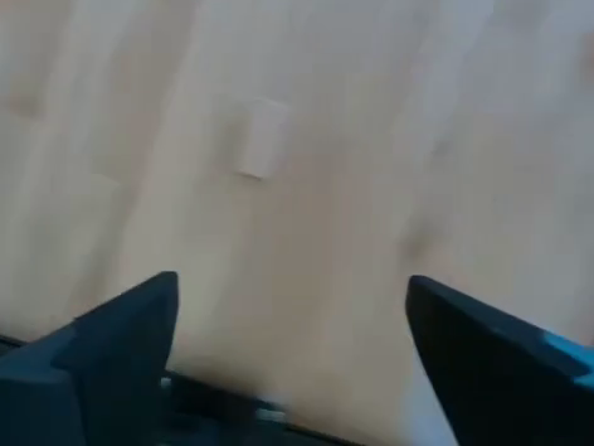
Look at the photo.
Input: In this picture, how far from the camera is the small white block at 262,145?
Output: 0.356 m
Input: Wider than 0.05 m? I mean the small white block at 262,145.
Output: no
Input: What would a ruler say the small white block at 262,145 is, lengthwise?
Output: 0.066 m
